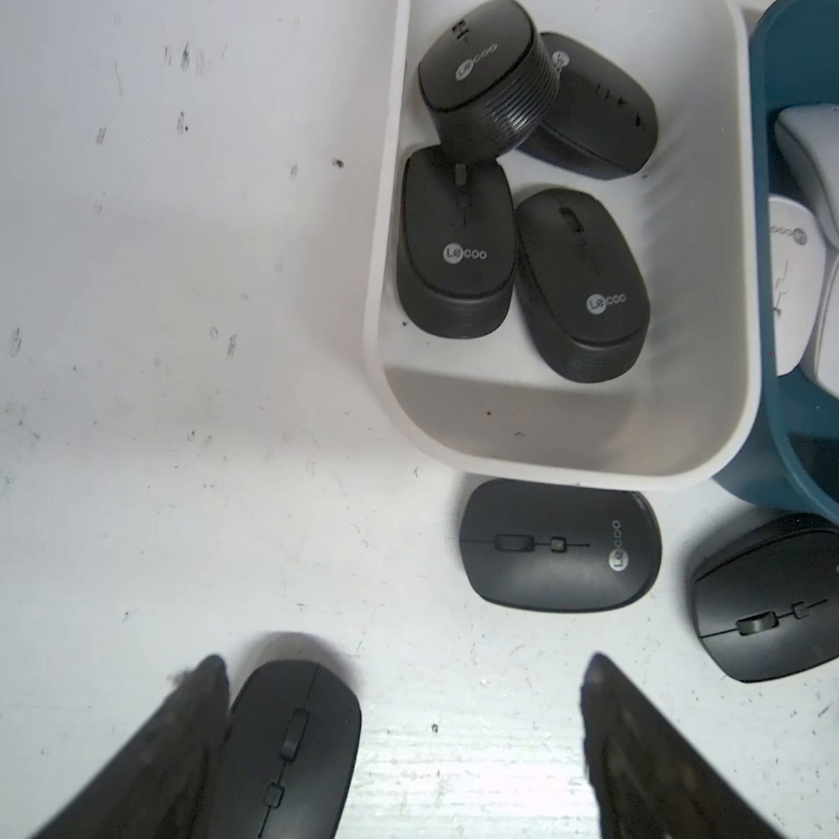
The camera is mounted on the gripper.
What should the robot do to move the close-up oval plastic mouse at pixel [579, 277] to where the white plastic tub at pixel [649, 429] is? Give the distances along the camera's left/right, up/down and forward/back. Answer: Right: 2 inches, down: 3 inches, forward: 0 inches
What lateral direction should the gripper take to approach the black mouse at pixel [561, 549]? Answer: Right
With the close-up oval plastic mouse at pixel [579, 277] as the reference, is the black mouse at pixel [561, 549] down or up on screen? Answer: Down
